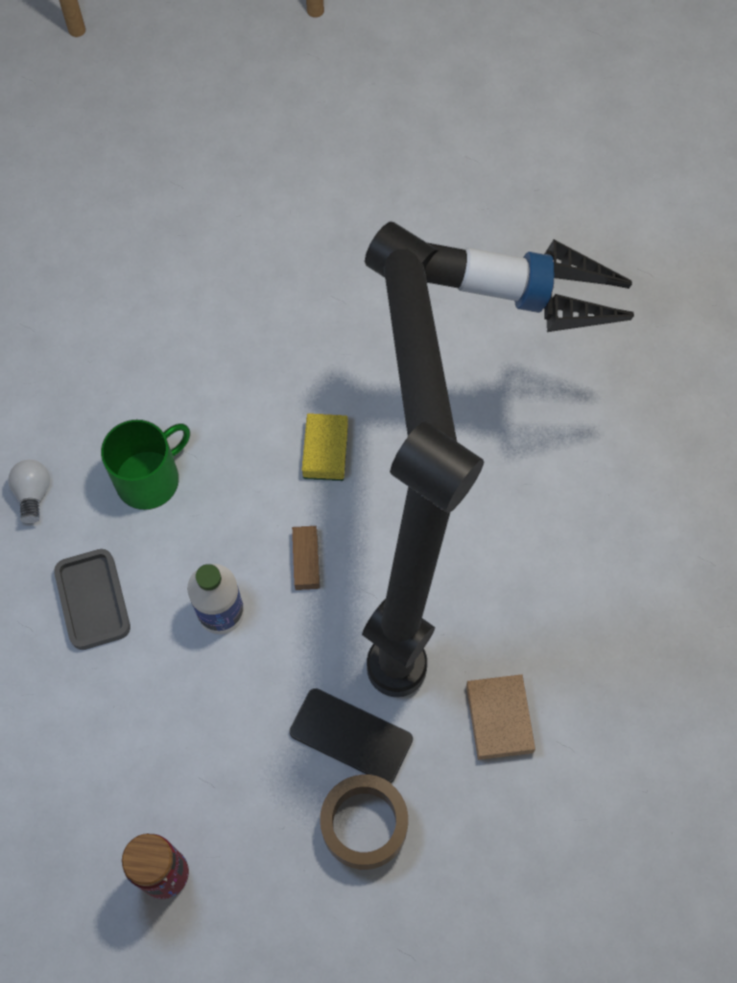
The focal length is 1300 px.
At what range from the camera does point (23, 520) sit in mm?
1710

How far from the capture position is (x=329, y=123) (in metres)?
1.992

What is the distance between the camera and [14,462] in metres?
1.772

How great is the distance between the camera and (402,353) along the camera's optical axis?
129.4 cm

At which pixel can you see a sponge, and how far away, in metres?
(324, 446), 1.745 metres

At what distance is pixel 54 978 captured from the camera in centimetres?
151.4

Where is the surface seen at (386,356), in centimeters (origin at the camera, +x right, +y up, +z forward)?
(2.5, 19.0, 183.2)

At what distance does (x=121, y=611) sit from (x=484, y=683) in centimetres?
47.2

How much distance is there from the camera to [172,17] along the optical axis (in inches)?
81.71

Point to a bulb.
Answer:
(29, 488)

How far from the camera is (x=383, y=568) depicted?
5.605 ft

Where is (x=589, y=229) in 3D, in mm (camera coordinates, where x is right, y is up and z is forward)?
(325, 384, 1913)

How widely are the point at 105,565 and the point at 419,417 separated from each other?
0.664 m

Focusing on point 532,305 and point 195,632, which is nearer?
point 532,305

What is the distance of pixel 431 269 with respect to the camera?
145.7 cm

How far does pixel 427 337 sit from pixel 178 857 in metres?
0.658

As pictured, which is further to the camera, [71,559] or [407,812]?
[71,559]

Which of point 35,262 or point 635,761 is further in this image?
point 35,262

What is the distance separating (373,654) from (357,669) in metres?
0.042
